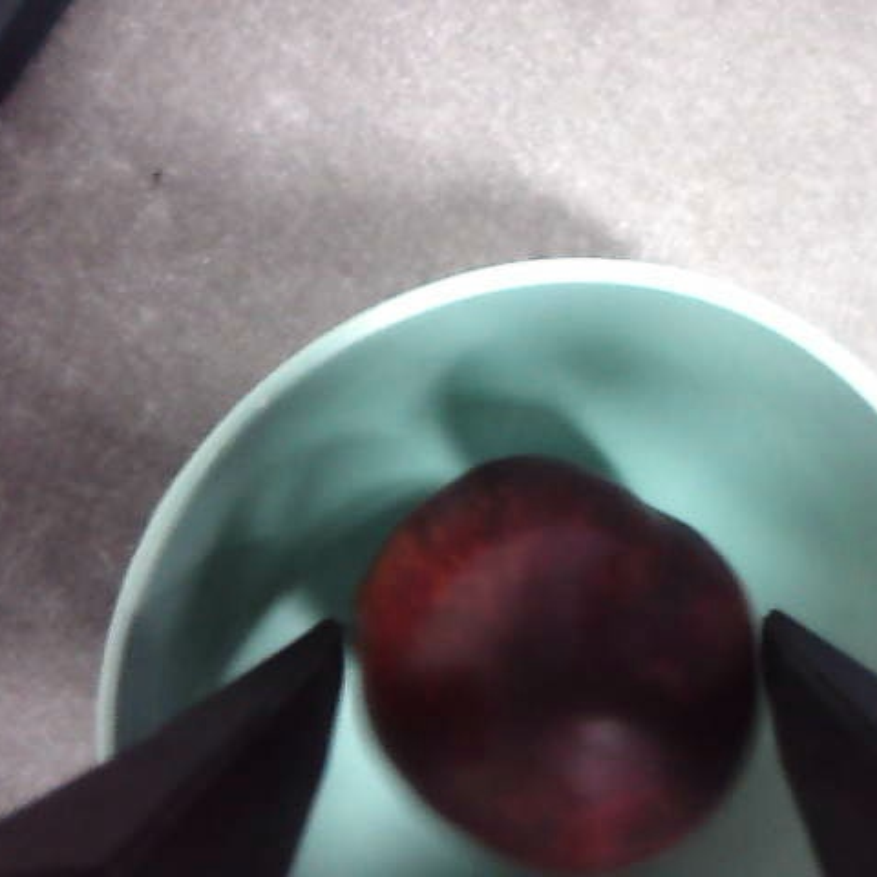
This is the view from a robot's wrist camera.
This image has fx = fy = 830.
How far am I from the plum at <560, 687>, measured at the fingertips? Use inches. Approximately 1.1 inches
